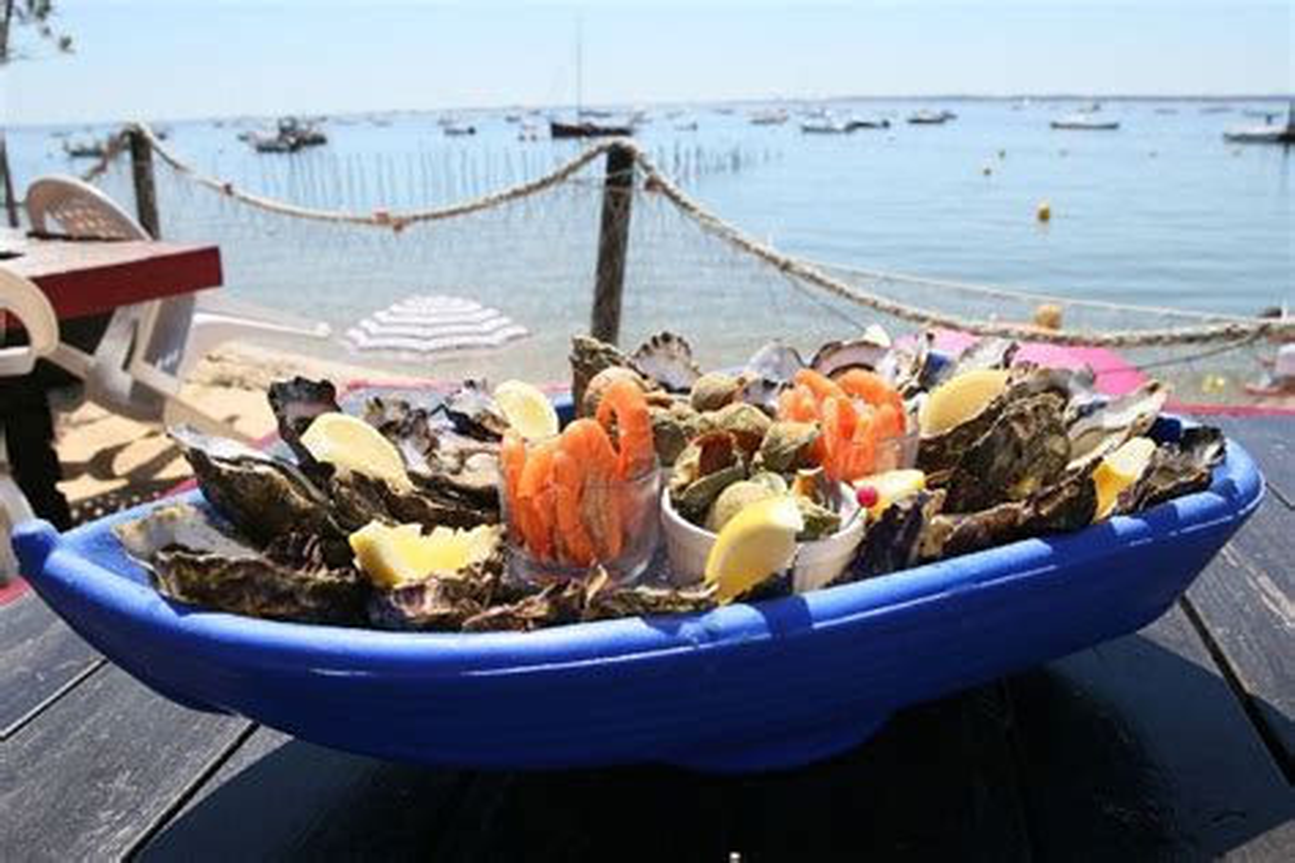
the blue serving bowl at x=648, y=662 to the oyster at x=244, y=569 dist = 17.7 cm
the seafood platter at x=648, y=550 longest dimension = 55.7 cm
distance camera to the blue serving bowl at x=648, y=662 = 68.5 cm
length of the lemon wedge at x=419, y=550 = 6.5 cm
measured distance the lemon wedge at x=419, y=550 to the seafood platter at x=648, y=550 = 10.9 cm
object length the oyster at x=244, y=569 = 11.0 cm
